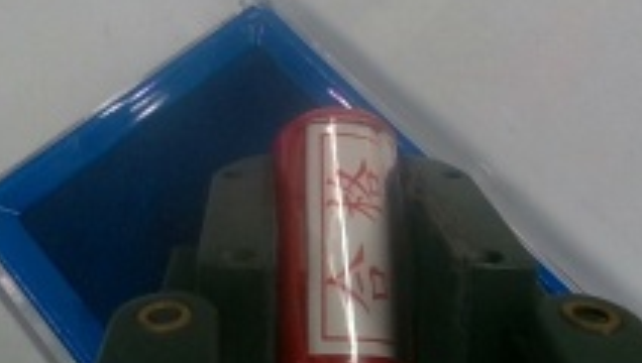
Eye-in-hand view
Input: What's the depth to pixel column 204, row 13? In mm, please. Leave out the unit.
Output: 176
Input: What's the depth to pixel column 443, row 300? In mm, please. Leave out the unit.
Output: 79
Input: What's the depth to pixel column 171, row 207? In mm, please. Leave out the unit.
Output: 136
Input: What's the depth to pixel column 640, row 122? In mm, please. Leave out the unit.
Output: 175
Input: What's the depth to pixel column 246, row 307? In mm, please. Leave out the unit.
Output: 76
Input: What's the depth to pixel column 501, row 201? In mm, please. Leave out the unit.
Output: 162
